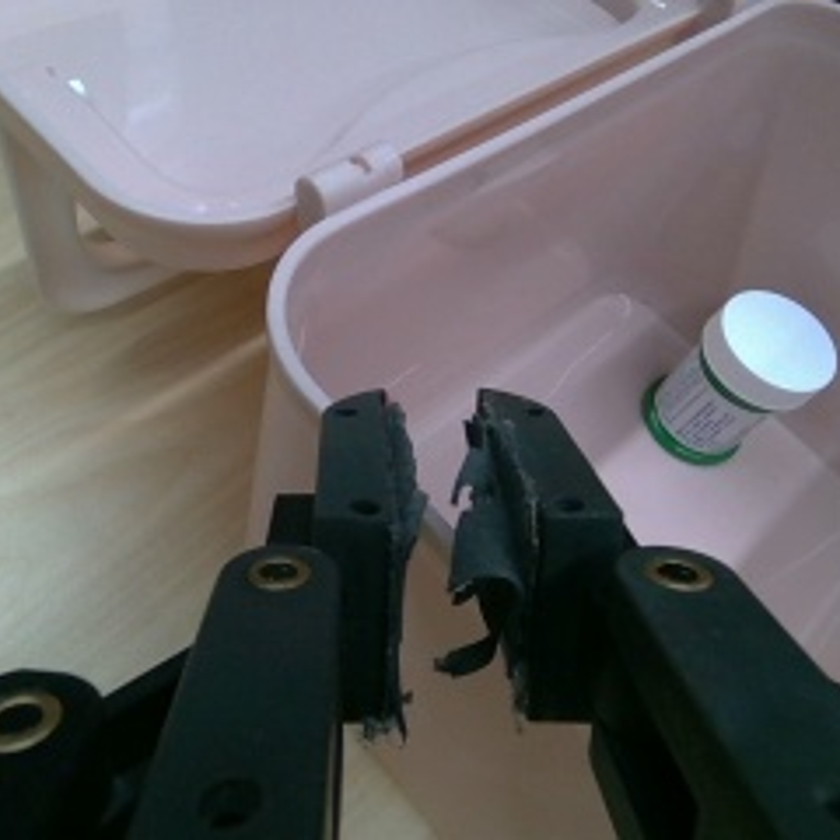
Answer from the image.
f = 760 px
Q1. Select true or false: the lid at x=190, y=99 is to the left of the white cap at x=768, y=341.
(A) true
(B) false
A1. A

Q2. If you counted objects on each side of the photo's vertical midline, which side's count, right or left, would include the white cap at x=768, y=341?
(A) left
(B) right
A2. B

